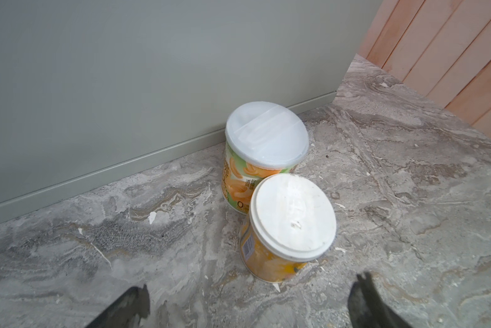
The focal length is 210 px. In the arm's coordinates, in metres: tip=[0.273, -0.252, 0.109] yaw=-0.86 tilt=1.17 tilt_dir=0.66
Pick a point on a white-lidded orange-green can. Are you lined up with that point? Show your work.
White-lidded orange-green can: at (265, 131)
Where the gripper would land if lowered straight down: (225, 327)
Gap right in the picture ≈ 0.022 m
Gap up in the picture ≈ 0.122 m
Picture right, in the arm's axes = (cos(yaw), sin(yaw)) = (cos(-0.86), sin(-0.86)) = (0.652, -0.758)
Picture up, in the arm's axes = (-sin(yaw), cos(yaw)) = (0.758, 0.652)
Move = gap right × picture right + gap up × picture up = 0.022 × (0.652, -0.758) + 0.122 × (0.758, 0.652) = (0.107, 0.063) m
New position = tip + move = (0.273, -0.252) + (0.107, 0.063) = (0.380, -0.189) m
Distance to move = √(0.107² + 0.063²) = 0.124 m
Lined up (within 0.02 m)? 0.124 ≥ 0.02, so no
